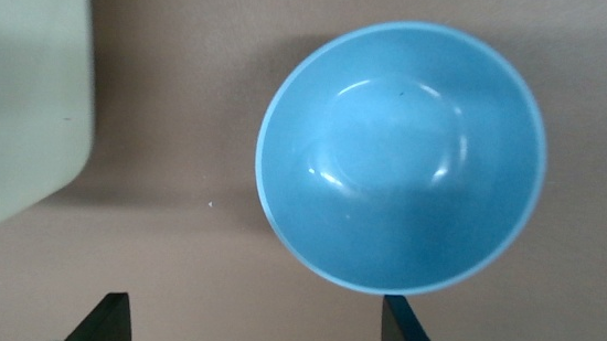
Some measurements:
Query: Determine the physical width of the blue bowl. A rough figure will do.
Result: Roughly 13 cm.
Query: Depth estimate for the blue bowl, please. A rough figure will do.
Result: Roughly 24 cm.
